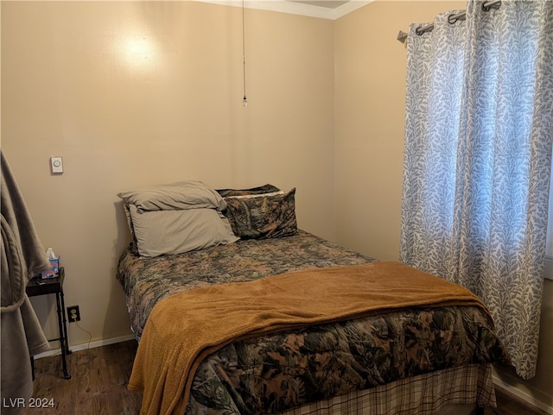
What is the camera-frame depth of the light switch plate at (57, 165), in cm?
274.8
